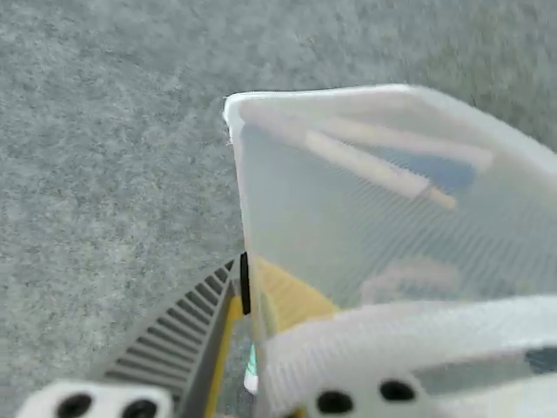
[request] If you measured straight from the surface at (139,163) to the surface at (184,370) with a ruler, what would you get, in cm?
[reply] ~20.7cm
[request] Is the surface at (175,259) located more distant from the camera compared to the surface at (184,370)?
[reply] Yes
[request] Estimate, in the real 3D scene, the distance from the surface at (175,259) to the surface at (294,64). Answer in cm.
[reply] ~14.8cm
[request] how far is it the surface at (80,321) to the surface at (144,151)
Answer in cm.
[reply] ~11.8cm
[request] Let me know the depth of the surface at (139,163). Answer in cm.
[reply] ~25.1cm
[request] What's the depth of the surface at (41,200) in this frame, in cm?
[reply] ~24.8cm
